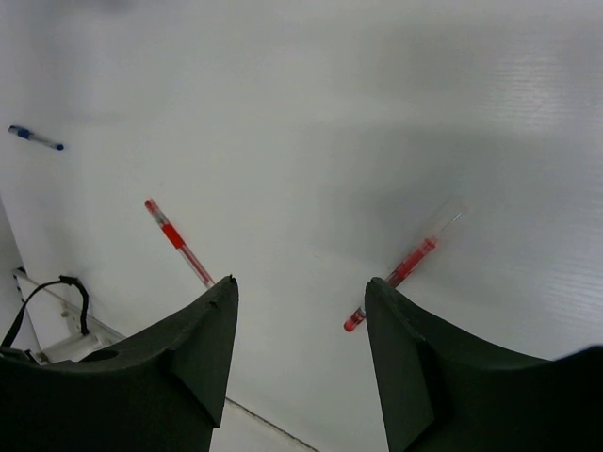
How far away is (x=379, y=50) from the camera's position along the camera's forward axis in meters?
0.228

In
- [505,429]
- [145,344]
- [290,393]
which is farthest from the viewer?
[290,393]

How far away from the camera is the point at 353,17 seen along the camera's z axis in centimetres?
23.0

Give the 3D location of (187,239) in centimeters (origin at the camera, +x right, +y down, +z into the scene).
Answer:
(-13.3, 1.0, 40.5)

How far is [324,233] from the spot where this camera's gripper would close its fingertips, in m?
0.150

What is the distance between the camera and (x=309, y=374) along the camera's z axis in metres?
0.360

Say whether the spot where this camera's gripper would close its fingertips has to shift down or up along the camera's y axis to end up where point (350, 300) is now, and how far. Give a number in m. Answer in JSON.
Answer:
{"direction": "down", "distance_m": 0.036}

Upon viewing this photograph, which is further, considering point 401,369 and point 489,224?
point 489,224

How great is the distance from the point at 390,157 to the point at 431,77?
0.054m

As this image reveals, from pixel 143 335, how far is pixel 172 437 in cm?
2.5

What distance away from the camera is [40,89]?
0.483 m

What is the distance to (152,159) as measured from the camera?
0.393 metres

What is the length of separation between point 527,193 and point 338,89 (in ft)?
0.442

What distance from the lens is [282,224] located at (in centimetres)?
31.9

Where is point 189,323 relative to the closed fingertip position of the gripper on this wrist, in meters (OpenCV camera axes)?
(-0.028, 0.002, -0.054)

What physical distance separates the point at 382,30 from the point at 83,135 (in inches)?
15.85

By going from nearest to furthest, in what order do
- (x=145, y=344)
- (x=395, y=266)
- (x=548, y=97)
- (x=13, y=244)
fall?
(x=145, y=344), (x=548, y=97), (x=395, y=266), (x=13, y=244)

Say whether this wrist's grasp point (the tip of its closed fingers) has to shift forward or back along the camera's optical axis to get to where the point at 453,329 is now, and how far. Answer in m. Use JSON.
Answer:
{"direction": "back", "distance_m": 0.057}

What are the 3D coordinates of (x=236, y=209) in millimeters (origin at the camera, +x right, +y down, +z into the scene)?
(-66, -20, 345)

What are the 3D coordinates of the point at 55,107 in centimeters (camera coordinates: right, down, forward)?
(-33.0, -16.0, 47.7)

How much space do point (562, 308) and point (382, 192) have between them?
0.424 feet

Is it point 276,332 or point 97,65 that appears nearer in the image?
point 276,332

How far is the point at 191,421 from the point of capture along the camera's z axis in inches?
3.40

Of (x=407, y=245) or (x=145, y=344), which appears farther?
(x=407, y=245)

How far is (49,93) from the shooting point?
0.474m

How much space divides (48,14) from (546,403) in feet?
1.844

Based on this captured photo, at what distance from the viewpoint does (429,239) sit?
0.249 m
